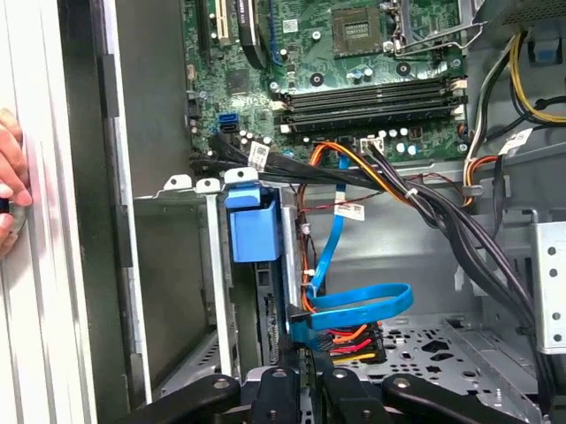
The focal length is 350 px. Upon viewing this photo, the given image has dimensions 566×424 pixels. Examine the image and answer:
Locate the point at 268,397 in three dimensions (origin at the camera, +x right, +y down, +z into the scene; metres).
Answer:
(-0.003, 0.051, 0.098)

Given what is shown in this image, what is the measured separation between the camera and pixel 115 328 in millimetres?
173

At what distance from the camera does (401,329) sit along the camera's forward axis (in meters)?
0.32

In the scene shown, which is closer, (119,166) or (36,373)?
(119,166)

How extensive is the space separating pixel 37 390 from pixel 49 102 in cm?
31.1

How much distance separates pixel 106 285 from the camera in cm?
17.3

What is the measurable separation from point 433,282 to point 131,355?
260mm

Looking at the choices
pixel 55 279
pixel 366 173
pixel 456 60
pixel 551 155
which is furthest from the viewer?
pixel 55 279

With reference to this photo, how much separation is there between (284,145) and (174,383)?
208mm

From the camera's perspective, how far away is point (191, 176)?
0.32 m

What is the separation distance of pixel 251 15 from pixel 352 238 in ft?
0.67

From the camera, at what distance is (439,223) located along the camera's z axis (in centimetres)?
24.2

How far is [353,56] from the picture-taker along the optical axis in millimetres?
308

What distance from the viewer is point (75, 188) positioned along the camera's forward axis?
174 millimetres

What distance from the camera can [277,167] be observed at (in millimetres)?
254

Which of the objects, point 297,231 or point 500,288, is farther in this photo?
point 297,231

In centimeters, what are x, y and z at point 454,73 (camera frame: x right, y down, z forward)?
(14.9, -12.2, 29.8)

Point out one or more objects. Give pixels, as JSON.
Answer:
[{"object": "blue data cable", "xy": [357, 303]}]
